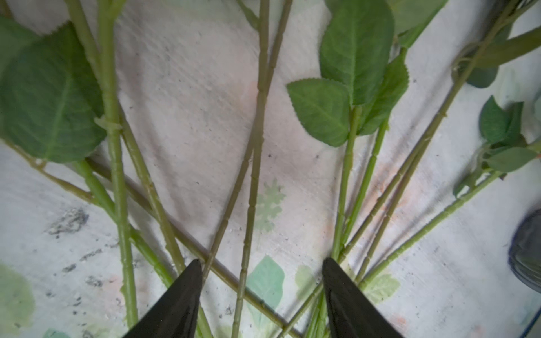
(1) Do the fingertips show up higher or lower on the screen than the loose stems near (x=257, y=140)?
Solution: lower
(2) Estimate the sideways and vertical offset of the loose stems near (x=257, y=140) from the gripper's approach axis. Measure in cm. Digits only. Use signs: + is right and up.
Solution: -0.5, 4.7
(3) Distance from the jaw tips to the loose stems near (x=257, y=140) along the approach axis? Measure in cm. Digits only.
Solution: 5.0
